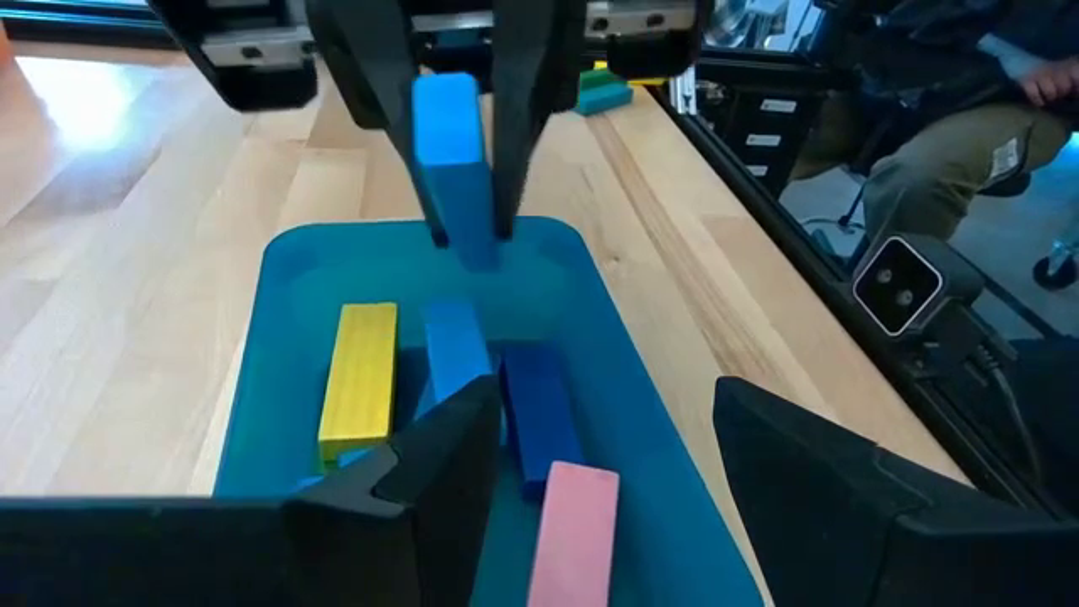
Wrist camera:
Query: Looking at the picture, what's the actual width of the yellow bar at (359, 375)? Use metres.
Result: Approximately 0.023 m
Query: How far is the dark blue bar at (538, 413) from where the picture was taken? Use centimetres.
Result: Approximately 22.5 cm
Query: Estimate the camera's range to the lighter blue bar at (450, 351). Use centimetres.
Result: Approximately 21.1 cm
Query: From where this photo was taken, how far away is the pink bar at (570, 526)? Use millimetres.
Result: Approximately 173 mm
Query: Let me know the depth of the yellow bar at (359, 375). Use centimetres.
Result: Approximately 19.9 cm
